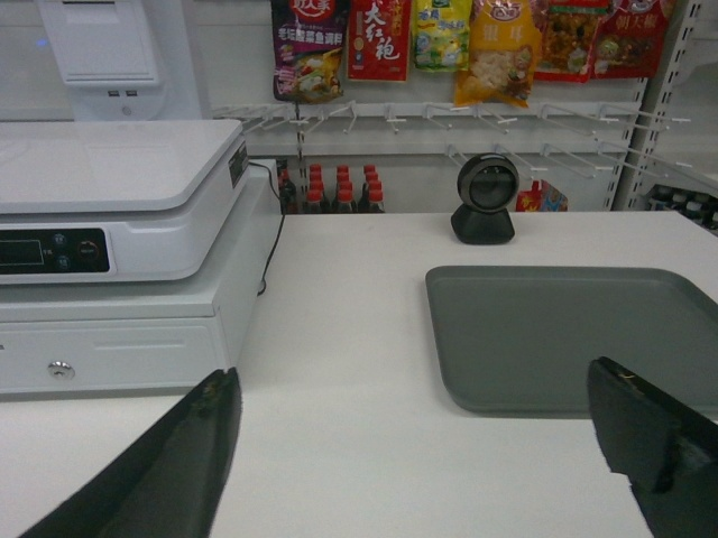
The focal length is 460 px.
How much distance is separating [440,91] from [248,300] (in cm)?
85.2

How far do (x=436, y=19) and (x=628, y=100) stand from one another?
550mm

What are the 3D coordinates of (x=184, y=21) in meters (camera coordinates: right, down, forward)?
(-0.245, -0.335, 0.587)

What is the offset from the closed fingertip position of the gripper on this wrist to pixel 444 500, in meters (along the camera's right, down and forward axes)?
(0.046, 0.146, 0.234)

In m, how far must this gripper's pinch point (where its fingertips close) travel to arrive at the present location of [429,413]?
0.327

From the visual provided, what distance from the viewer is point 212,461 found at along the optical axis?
88 mm

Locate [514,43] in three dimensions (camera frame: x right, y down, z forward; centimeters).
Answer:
(32.8, -53.6, 102.6)

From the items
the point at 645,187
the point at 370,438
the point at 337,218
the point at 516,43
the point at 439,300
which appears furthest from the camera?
the point at 645,187

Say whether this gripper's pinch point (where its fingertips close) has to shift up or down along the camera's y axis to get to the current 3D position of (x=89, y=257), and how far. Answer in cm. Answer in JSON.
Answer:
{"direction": "up", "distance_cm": 3.8}

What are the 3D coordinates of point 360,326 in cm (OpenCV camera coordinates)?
(-1.2, 5.8, 52.1)

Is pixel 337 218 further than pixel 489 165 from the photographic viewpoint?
Yes

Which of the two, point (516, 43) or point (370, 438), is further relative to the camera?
point (516, 43)

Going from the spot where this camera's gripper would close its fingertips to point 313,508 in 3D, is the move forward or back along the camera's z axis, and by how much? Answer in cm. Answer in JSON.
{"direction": "forward", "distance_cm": 22.9}

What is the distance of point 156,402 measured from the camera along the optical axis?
1.361 feet

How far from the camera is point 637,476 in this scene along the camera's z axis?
0.086m

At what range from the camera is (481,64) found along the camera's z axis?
1.060 meters

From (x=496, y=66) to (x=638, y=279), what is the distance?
678 millimetres

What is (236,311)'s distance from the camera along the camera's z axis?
44.8cm

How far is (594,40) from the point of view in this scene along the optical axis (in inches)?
41.44

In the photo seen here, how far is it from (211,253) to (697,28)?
127.5cm

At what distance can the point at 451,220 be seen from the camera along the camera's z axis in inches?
28.94

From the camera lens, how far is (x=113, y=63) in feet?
1.870

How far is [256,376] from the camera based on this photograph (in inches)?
17.69

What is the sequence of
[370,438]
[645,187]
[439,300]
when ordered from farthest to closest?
[645,187] → [439,300] → [370,438]

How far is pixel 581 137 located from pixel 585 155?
5.7cm

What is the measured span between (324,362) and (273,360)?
5.5cm
